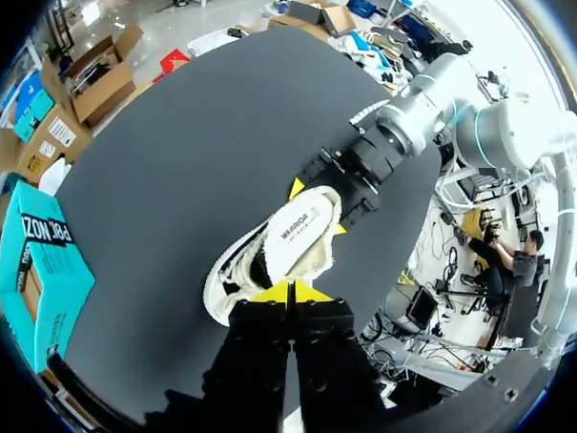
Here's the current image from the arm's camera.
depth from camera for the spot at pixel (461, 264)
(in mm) 1507 mm
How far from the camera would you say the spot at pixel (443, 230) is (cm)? 148.5 cm
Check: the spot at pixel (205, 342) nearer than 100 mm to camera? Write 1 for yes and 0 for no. 0
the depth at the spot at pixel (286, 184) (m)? 0.341 m
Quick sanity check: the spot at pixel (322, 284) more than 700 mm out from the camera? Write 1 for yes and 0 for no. 0
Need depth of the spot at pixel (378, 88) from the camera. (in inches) 18.2 in
